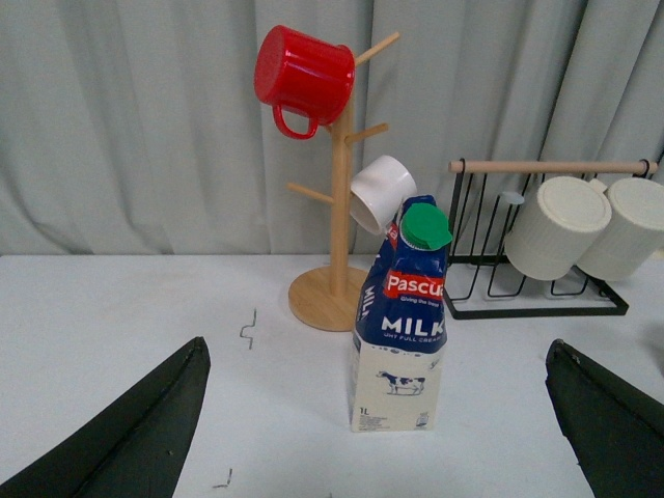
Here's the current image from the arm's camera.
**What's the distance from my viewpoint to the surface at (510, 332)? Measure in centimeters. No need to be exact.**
about 49 centimeters

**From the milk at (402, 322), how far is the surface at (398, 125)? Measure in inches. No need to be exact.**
about 12 inches

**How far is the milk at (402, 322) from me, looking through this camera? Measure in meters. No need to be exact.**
about 0.29 meters

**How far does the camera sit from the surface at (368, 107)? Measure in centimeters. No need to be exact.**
about 48 centimeters

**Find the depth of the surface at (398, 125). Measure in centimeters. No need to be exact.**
about 50 centimeters

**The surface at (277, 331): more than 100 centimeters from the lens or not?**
no

